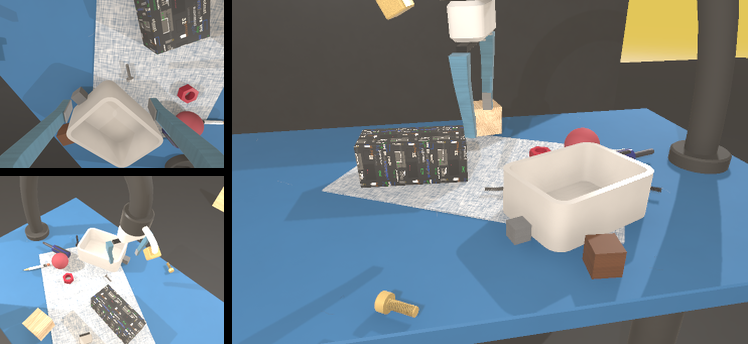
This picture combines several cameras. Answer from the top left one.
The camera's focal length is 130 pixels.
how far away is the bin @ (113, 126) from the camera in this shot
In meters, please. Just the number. 0.311
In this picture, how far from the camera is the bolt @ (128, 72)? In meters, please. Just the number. 0.245
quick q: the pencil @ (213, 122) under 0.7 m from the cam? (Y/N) Y
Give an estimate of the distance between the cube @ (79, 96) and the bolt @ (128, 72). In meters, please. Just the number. 0.101
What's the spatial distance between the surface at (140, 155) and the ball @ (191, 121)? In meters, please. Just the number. 0.124
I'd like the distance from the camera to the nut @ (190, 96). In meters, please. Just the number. 0.282
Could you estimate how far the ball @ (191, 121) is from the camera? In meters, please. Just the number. 0.265
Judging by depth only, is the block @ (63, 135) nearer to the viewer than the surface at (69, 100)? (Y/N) N
